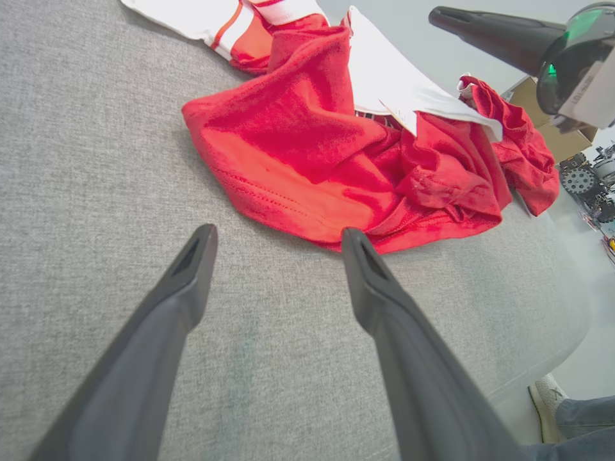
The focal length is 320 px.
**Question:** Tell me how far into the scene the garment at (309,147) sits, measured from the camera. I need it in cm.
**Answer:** The z-distance from the camera to the garment at (309,147) is 16.4 centimeters.

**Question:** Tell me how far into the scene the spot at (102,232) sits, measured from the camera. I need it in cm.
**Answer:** The z-distance from the camera to the spot at (102,232) is 11.2 centimeters.

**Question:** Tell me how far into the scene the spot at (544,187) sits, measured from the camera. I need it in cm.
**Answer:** The z-distance from the camera to the spot at (544,187) is 39.9 centimeters.

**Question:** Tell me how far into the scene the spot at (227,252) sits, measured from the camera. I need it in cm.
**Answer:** The z-distance from the camera to the spot at (227,252) is 14.4 centimeters.

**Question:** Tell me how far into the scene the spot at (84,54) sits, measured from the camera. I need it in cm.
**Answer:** The z-distance from the camera to the spot at (84,54) is 13.5 centimeters.

